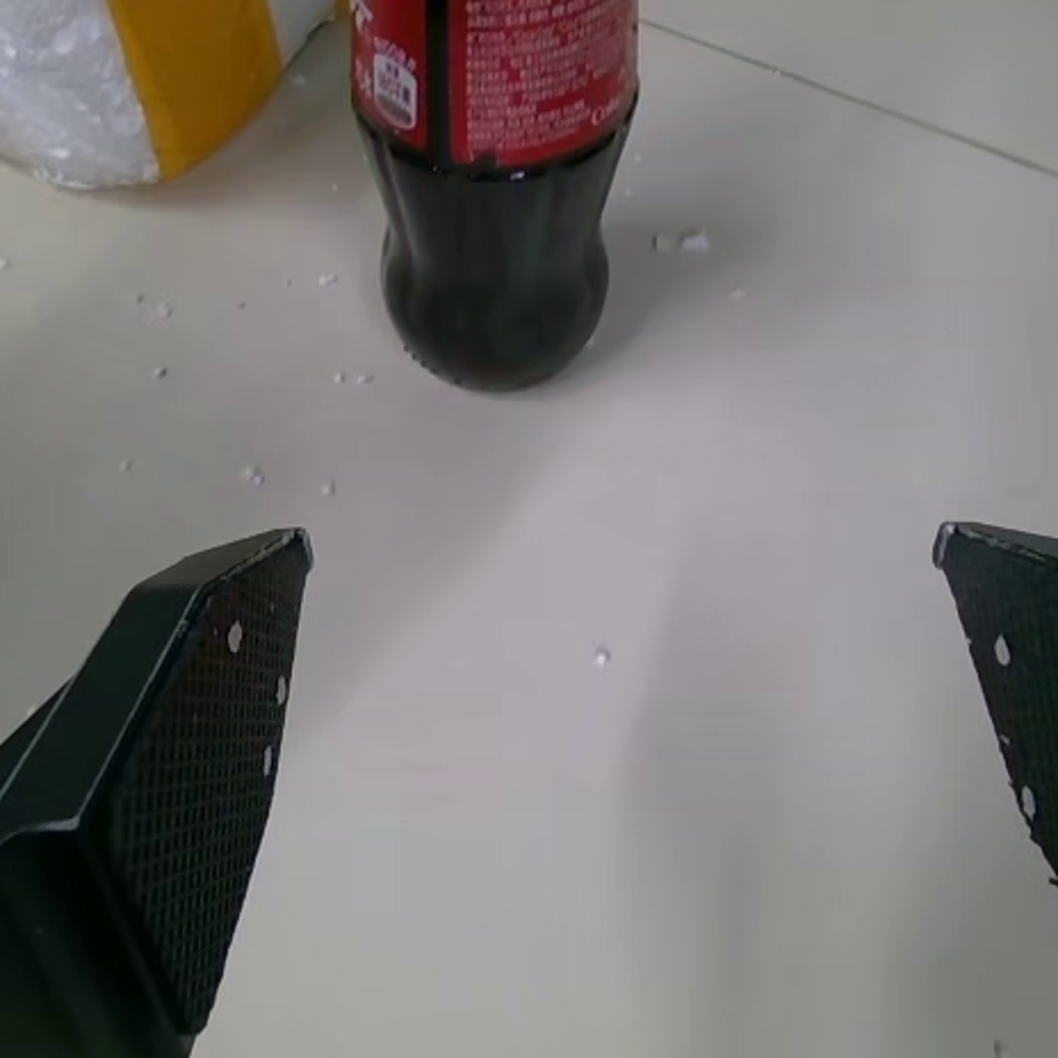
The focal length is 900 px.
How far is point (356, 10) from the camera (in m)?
0.161
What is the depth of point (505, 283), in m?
0.201
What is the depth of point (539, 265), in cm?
19.8
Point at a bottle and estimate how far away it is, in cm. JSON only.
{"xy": [493, 71], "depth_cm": 15.5}
